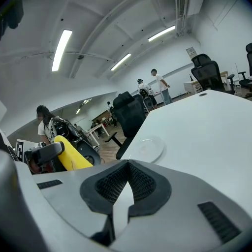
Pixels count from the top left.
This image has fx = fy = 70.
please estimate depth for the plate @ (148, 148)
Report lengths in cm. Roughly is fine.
roughly 26 cm
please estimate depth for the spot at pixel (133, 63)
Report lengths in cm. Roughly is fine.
roughly 359 cm
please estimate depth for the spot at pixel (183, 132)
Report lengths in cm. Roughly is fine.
roughly 23 cm
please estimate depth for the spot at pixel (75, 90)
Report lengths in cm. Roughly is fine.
roughly 285 cm
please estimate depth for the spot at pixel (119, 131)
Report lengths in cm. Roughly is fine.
roughly 356 cm
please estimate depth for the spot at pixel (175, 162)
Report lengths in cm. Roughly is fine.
roughly 16 cm
